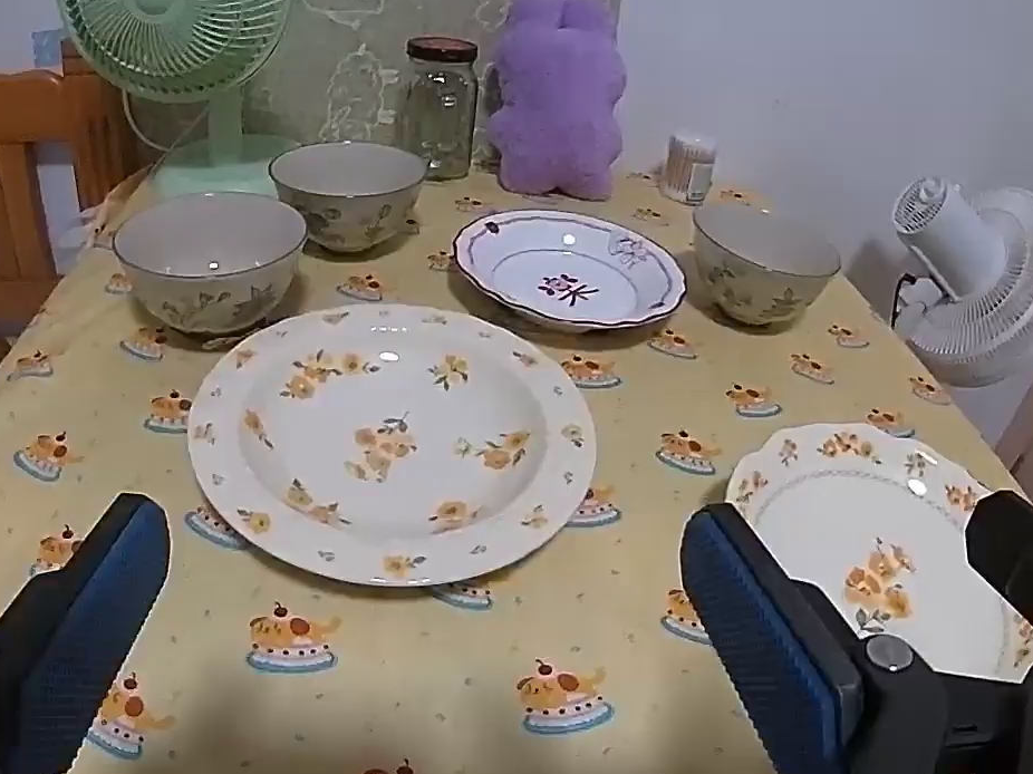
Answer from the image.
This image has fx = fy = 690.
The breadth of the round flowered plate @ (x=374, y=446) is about 0.199 meters.
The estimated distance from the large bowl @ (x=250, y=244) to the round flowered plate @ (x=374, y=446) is 0.183 meters.
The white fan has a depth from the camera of 0.638 meters.
